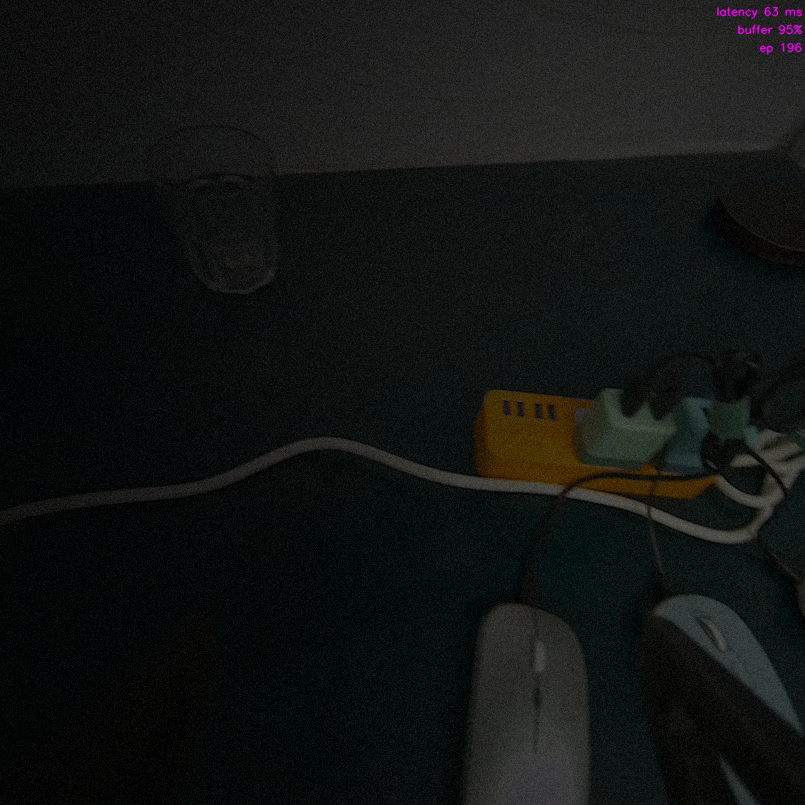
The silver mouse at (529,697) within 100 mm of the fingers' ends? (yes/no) No
